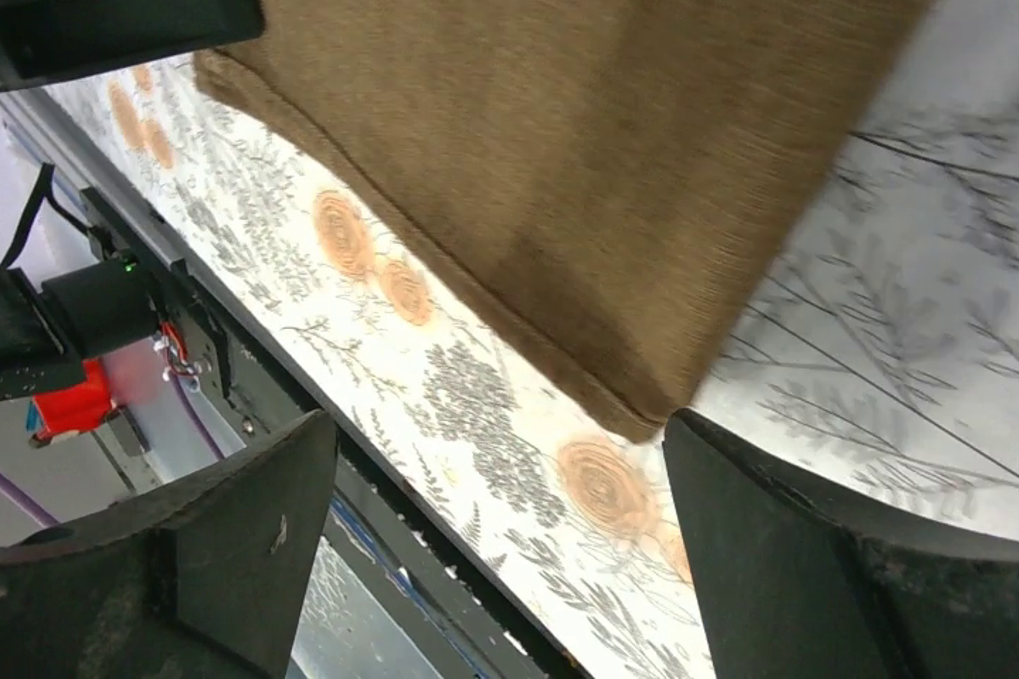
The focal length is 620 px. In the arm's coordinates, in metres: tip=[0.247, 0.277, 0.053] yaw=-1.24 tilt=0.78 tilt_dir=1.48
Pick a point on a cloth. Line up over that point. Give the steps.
Cloth: at (574, 143)
Going straight down, the gripper lands at: (604, 346)
Error right in the picture ≈ -0.014 m
Error up in the picture ≈ 0.055 m
Picture right, in the arm's axes = (cos(yaw), sin(yaw)) = (cos(-1.24), sin(-1.24)) = (0.325, -0.946)
Picture up, in the arm's axes = (-sin(yaw), cos(yaw)) = (0.946, 0.325)
Move = error right × picture right + error up × picture up = -0.014 × (0.325, -0.946) + 0.055 × (0.946, 0.325) = (0.047, 0.031) m
New position = tip + move = (0.247, 0.277) + (0.047, 0.031) = (0.294, 0.308) m
Length of the move = √(0.047² + 0.031²) = 0.056 m
Lined up before moving (within 0.02 m)? 0.056 ≥ 0.02, so no
